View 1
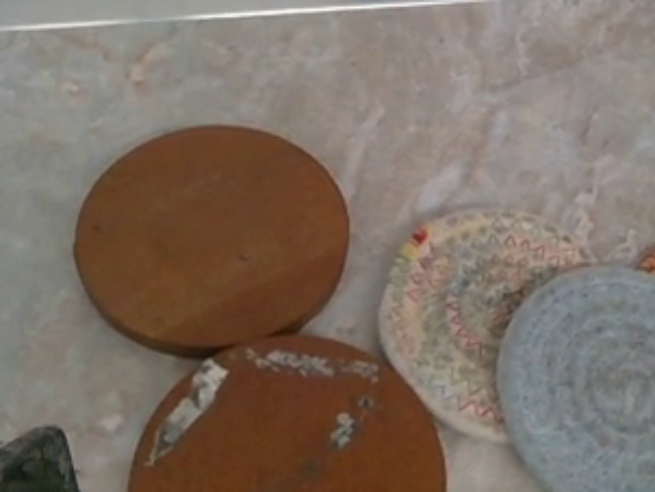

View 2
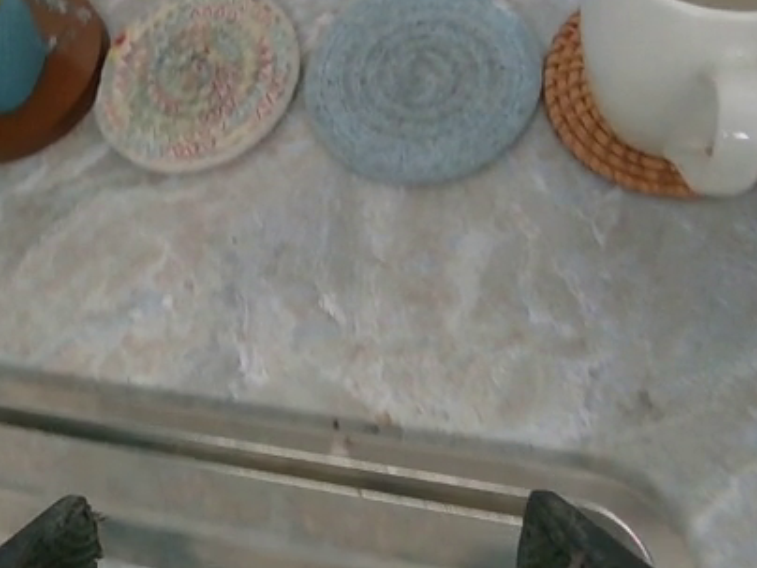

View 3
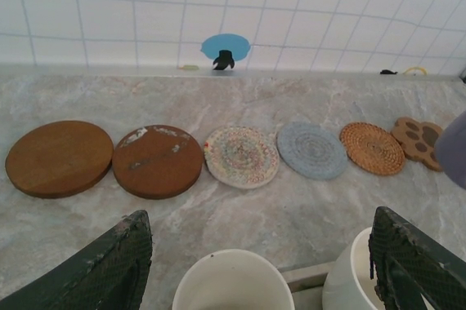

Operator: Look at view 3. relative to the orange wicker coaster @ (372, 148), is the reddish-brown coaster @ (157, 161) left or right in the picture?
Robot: left
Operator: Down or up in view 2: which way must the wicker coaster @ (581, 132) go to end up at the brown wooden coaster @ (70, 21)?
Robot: up
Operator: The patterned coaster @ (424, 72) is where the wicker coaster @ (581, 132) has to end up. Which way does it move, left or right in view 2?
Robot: left
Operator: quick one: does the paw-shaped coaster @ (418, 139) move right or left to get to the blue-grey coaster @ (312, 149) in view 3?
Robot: left
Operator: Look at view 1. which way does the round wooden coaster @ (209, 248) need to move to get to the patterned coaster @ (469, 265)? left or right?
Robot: right
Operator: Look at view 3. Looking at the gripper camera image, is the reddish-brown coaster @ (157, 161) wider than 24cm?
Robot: no
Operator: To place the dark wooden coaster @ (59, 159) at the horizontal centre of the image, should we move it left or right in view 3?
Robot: right
